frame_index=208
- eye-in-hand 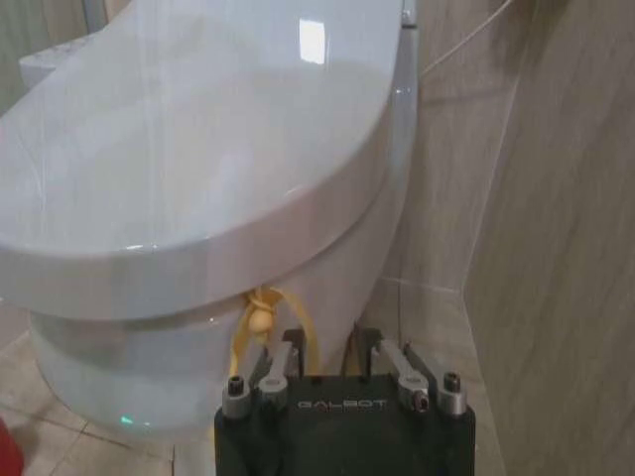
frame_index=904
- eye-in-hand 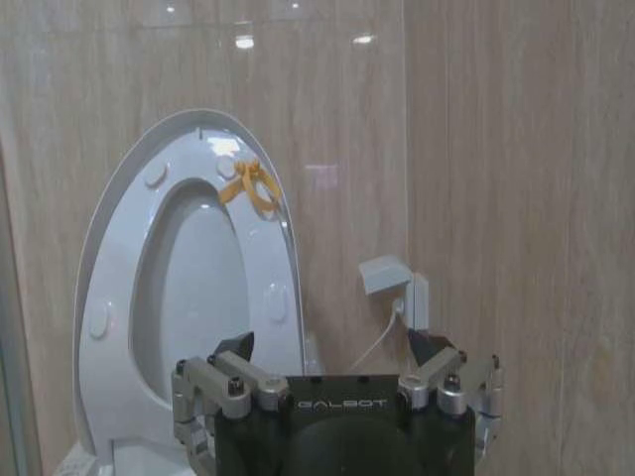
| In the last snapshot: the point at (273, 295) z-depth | 21.0 inches |
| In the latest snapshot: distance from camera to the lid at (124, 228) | 22.3 inches |
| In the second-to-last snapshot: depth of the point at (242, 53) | 13.6 inches |
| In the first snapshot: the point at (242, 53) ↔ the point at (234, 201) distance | 8.2 inches |
